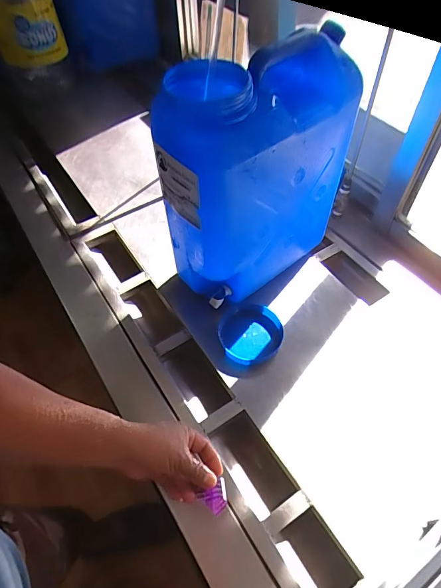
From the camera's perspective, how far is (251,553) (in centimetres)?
55.6

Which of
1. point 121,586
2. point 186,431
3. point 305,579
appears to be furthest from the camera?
point 121,586

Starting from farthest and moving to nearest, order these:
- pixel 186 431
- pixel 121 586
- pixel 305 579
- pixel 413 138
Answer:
pixel 121 586
pixel 413 138
pixel 305 579
pixel 186 431

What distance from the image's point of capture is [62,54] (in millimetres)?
1298

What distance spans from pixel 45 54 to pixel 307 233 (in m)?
1.14

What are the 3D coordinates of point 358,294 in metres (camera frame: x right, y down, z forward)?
(0.304, 0.001, 0.846)

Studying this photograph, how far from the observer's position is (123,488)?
3.652 feet

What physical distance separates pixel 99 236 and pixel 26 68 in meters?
0.84

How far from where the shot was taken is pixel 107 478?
1109mm

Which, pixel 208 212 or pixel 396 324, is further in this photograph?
pixel 396 324

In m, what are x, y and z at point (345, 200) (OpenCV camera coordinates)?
(0.310, -0.232, 0.958)

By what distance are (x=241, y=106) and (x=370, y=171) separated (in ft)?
1.92

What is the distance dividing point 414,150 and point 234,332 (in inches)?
20.31

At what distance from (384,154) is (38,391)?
3.025 ft

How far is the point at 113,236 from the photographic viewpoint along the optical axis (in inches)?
39.07

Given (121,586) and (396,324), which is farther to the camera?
(121,586)

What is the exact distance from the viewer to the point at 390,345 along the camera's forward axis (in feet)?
2.60

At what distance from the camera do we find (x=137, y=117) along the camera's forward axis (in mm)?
1275

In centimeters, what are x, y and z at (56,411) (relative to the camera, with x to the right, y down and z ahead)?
(-17.0, 12.3, 40.1)

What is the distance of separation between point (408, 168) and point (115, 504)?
114.8 cm

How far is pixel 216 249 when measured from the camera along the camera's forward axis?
665 millimetres

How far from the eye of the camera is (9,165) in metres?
1.18

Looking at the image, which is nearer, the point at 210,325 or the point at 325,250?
the point at 210,325
